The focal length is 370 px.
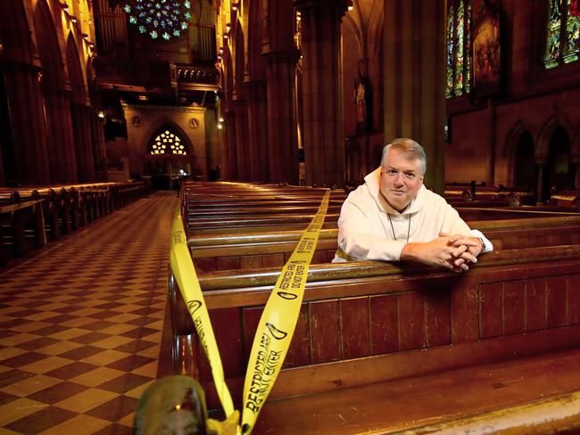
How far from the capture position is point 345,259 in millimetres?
2195

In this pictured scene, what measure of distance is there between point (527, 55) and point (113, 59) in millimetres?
29569

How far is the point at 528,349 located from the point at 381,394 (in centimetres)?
90

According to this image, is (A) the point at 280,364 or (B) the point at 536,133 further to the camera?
(B) the point at 536,133

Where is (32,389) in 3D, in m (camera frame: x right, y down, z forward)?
(-1.90, 1.27, 2.75)

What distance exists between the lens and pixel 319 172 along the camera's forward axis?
38.2 feet

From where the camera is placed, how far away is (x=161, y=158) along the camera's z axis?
3844 cm

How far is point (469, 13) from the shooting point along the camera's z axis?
15586 mm

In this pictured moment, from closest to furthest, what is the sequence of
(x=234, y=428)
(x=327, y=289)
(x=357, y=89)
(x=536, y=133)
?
(x=234, y=428), (x=327, y=289), (x=536, y=133), (x=357, y=89)

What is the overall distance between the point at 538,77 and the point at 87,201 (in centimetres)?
1622

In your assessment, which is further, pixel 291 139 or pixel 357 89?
pixel 357 89

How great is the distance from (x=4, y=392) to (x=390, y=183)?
3083 mm

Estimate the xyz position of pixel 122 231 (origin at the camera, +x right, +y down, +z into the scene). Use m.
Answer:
(-4.84, 0.40, 10.78)

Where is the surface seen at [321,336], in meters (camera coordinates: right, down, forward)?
(0.14, 0.54, 1.69)

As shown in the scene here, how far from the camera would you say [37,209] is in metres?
8.05

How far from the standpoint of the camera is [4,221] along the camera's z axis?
6.74m

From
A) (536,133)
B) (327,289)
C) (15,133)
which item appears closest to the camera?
(327,289)

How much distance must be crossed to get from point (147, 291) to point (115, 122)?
3701 cm

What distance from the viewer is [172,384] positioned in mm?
623

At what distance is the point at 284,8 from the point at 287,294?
14.8 metres

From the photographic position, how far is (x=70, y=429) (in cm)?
229

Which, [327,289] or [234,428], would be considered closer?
[234,428]

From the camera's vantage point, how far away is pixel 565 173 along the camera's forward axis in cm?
1352
